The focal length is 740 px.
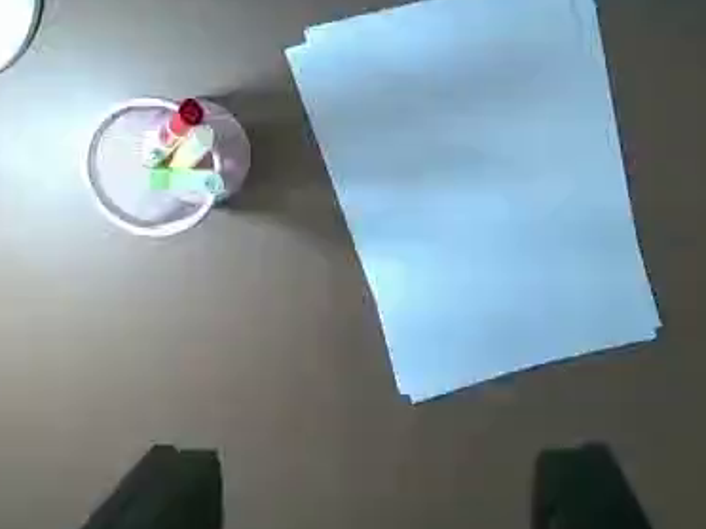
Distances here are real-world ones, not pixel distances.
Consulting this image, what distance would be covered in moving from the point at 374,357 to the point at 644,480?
0.25 metres

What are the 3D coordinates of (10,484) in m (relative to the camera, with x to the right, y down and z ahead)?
(-0.286, 0.185, 0.657)

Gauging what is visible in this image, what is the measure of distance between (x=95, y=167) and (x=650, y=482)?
1.646 ft

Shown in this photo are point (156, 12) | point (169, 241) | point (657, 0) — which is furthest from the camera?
point (169, 241)

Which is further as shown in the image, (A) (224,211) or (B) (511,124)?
(A) (224,211)

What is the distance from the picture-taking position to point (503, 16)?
0.53 m

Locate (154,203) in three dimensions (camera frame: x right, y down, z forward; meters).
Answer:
(-0.139, -0.044, 0.535)

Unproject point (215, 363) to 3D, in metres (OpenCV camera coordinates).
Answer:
(-0.110, 0.080, 0.615)

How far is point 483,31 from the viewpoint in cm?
53.1

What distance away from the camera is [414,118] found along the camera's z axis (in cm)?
55.2

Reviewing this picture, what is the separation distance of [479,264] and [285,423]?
20.8 centimetres

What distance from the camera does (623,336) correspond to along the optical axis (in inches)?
22.87

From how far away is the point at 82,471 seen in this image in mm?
649

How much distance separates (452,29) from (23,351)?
16.86 inches

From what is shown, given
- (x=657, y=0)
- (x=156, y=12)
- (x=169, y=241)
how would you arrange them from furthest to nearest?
(x=169, y=241) → (x=156, y=12) → (x=657, y=0)

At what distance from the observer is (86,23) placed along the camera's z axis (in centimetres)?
55.8

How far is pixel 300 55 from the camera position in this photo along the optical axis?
1.796ft

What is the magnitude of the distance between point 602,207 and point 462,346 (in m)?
0.16

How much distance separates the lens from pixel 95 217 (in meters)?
0.59

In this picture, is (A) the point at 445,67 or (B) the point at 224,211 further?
(B) the point at 224,211

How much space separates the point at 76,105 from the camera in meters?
0.57

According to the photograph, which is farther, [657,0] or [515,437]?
[515,437]

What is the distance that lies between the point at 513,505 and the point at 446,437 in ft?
0.28
